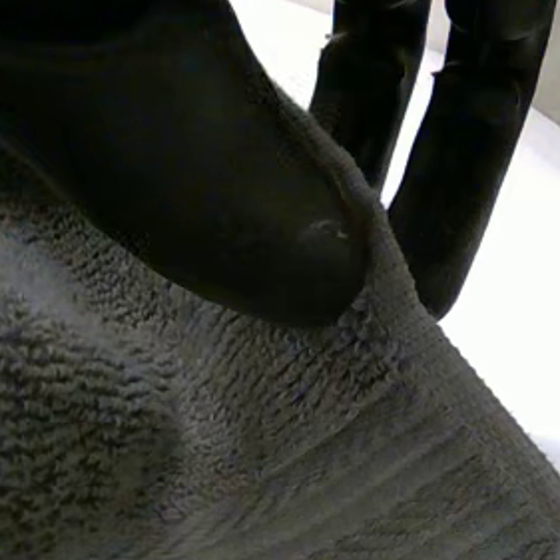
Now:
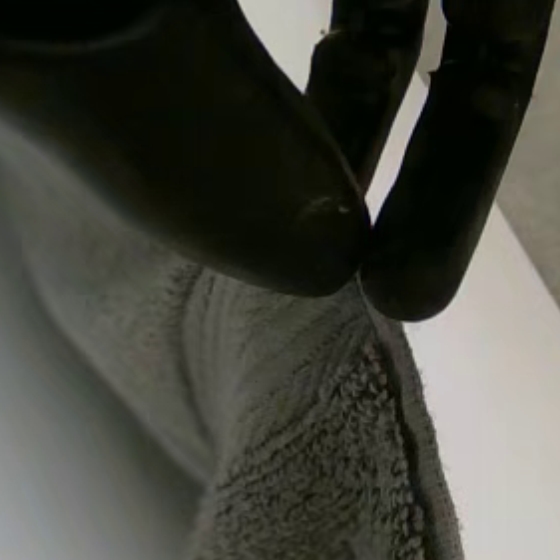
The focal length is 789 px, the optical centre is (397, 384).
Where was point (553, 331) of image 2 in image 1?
out of view
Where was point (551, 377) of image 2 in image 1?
out of view
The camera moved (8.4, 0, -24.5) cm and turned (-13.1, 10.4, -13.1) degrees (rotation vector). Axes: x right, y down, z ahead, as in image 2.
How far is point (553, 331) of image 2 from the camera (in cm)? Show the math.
In image 1: out of view, so can't triangulate
Estimated depth ≈ 80.1 cm
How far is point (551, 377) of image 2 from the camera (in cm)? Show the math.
In image 1: out of view, so can't triangulate
Estimated depth ≈ 73.7 cm
